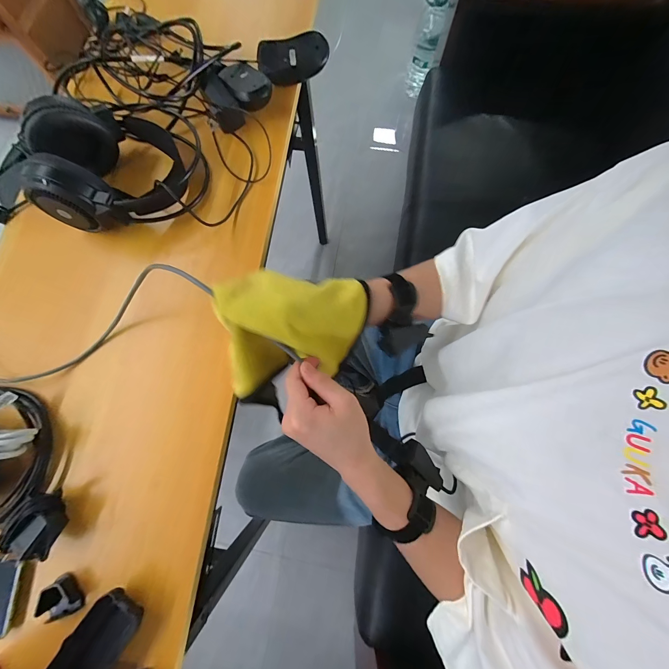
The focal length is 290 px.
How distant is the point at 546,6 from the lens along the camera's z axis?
2.669 ft

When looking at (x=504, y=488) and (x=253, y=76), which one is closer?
(x=504, y=488)

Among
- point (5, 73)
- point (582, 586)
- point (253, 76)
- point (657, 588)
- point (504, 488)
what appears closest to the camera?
point (657, 588)

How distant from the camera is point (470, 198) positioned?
104.3cm

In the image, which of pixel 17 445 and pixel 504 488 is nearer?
pixel 504 488

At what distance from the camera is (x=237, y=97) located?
1.441 ft

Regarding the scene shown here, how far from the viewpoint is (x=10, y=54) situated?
3.456 feet

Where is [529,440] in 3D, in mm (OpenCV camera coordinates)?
(155, 84, 230)

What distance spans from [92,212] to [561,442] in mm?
555

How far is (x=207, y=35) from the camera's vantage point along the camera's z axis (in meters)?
0.675

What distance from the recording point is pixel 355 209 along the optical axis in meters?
1.227

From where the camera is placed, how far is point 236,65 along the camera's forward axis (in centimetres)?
45.9

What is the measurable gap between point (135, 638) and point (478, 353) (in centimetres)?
47.9

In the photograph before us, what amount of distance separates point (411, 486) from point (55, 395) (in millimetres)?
467

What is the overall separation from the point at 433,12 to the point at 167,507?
178.2 cm

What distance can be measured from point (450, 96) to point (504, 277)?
104.1 cm

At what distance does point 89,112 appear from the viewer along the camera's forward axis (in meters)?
0.397

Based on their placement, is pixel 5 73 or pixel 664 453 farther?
pixel 5 73

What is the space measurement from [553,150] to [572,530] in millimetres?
1134

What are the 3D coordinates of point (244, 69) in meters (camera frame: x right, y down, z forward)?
(-0.141, -0.415, 0.454)

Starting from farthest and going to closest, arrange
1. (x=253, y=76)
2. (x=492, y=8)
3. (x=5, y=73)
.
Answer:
(x=5, y=73) > (x=492, y=8) > (x=253, y=76)

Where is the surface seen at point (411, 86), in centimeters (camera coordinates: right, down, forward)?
(36.4, -117.5, 137.4)

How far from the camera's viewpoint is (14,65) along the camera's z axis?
1097 mm
